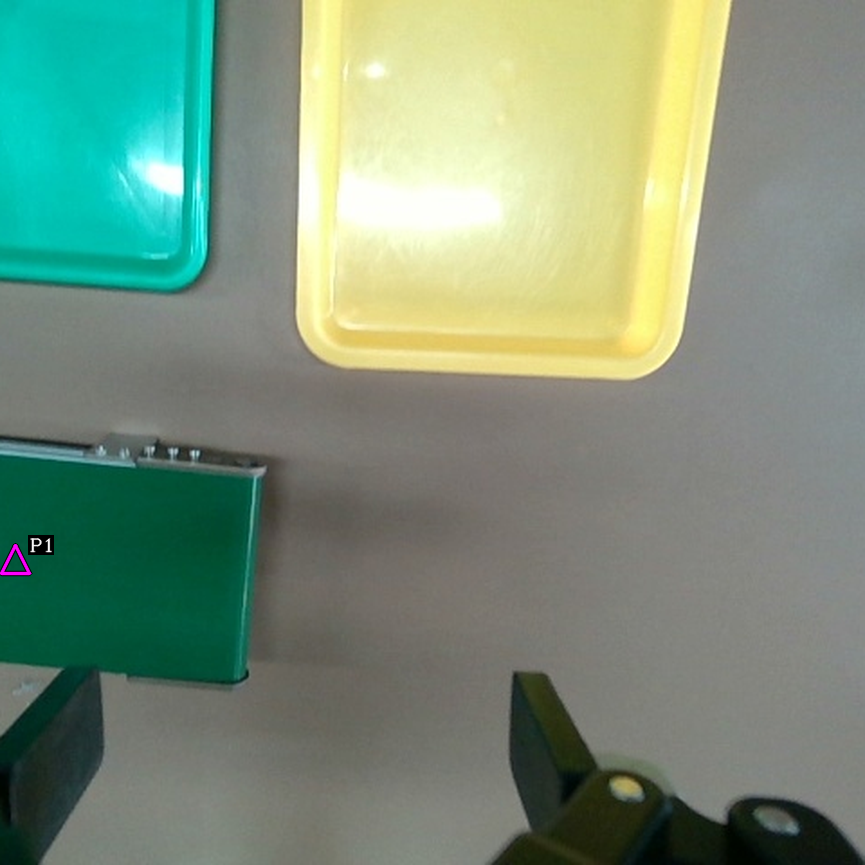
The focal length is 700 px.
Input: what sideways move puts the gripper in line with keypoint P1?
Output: Best guess: 8.4 in left.
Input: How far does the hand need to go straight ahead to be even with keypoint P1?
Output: I'd say 11.4 in.
